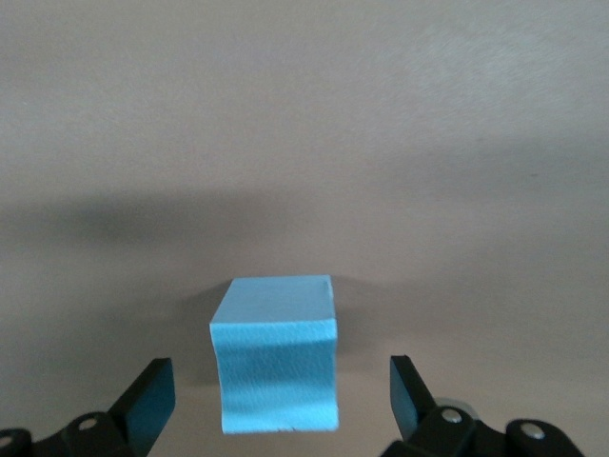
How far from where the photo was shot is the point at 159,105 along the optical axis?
0.653ft

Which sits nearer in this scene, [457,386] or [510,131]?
[510,131]

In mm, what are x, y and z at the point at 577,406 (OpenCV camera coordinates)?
(176, 115, 238)

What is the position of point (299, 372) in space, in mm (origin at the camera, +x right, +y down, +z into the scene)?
(-3, 61, 157)

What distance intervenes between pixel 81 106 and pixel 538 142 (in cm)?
25.2

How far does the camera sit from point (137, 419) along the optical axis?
118mm

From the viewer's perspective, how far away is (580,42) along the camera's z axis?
0.627 feet

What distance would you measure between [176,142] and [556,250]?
228 mm

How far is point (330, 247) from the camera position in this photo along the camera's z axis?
0.22 metres

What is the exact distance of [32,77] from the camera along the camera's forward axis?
196mm

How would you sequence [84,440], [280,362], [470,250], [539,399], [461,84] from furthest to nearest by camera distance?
1. [539,399]
2. [470,250]
3. [461,84]
4. [280,362]
5. [84,440]

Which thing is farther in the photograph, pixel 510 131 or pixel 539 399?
pixel 539 399

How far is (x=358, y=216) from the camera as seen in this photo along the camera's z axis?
212 mm

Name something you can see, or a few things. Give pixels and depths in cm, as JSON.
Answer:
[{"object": "light blue block", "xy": [277, 352], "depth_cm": 15.5}]

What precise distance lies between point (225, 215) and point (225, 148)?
0.04m

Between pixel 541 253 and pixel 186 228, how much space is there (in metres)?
0.21

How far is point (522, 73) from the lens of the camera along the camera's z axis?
0.20m

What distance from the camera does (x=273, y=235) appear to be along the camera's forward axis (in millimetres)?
215
